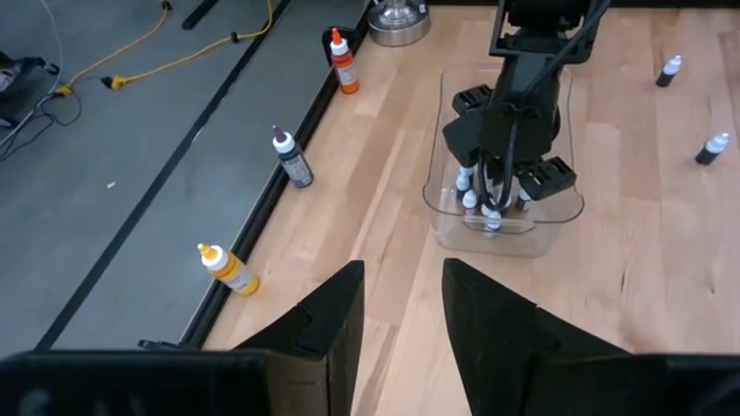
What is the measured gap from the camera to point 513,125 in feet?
1.138

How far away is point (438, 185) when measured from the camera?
1.815ft

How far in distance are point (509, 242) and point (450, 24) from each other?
49.7 centimetres

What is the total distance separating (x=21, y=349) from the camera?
1.529m

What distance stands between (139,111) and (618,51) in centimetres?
257.6

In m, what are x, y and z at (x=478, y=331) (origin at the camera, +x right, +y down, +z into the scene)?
(0.023, 0.026, 0.081)

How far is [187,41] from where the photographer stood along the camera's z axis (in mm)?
2711

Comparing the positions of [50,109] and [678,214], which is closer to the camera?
[678,214]

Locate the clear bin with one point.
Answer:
[502,220]

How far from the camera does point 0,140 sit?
240.8cm

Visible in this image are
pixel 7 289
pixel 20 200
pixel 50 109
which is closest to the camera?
pixel 7 289

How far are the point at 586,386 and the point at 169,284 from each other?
181.2cm

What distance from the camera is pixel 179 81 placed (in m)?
2.444

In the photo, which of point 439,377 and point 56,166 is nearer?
point 439,377

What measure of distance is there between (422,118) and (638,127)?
32.2 cm

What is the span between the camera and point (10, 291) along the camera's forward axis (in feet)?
5.591

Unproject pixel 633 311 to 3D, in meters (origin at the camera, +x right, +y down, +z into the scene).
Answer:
(0.293, 0.113, 0.419)

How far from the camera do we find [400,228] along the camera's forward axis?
52.7 cm
